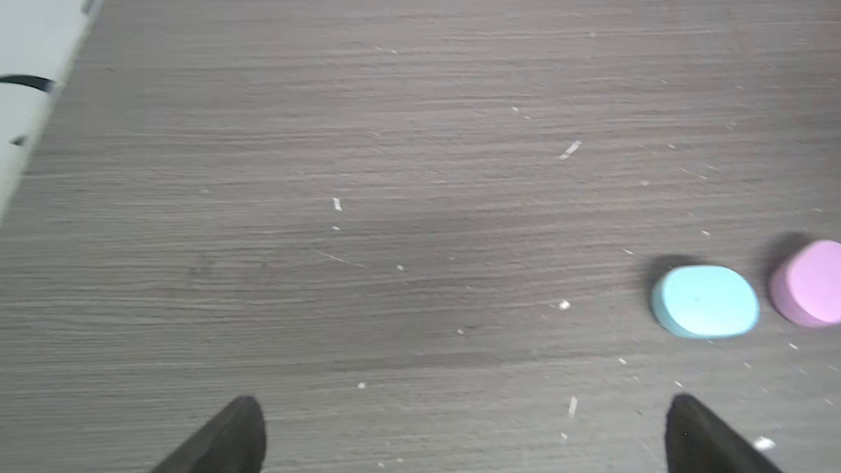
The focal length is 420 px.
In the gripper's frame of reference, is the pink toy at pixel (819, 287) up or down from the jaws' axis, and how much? Down by 87 mm.
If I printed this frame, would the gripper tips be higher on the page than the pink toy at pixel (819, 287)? No.
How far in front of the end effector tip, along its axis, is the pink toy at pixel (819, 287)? 148 mm.
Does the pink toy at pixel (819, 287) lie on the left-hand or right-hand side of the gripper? Right.
